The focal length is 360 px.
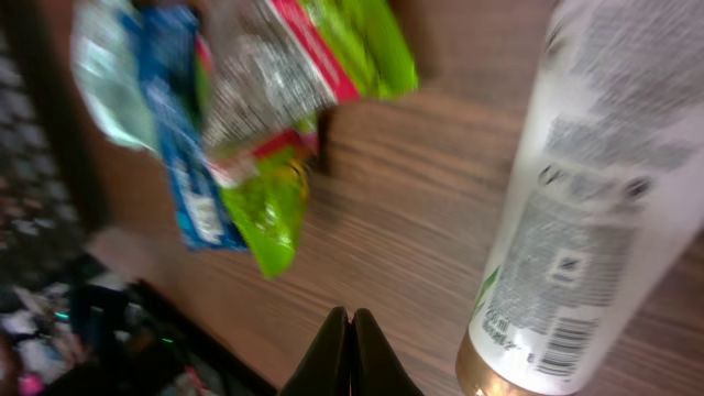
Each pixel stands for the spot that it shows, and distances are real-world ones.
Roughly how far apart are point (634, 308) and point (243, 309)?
342 mm

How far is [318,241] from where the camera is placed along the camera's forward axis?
25.4cm

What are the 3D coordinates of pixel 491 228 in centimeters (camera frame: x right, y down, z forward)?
(6.8, 1.5, 17.0)

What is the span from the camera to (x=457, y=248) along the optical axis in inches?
7.35

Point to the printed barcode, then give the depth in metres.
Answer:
(561, 341), 0.120 metres

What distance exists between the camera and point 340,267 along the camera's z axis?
0.251 metres

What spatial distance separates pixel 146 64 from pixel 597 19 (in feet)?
0.800

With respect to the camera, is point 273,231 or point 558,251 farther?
point 273,231

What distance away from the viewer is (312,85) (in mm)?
136

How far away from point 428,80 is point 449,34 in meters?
0.021

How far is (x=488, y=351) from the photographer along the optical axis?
0.130m

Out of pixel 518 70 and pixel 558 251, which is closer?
pixel 558 251

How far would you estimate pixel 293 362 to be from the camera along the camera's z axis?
0.357 m

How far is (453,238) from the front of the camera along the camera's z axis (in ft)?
0.607

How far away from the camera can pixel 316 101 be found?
0.137 meters

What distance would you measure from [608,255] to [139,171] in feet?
1.415

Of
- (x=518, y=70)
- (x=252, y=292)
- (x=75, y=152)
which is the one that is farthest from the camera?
(x=75, y=152)

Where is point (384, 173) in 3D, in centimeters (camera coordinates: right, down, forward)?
(1.9, -1.3, 19.5)
